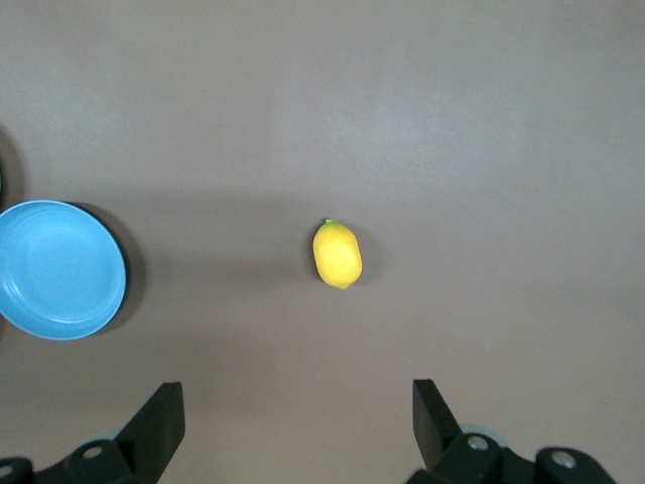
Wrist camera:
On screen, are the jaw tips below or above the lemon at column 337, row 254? below
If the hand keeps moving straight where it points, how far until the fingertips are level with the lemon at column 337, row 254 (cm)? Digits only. 32.4
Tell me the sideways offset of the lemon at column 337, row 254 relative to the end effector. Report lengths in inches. right: 1.1
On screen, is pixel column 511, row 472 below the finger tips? yes
